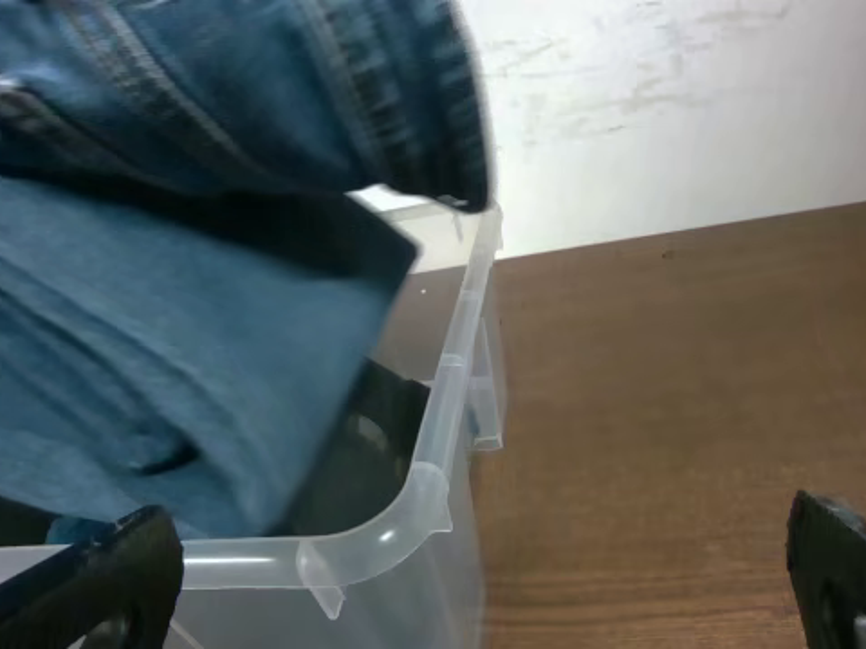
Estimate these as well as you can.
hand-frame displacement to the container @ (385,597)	Left 2 cm, down 8 cm and forward 6 cm.
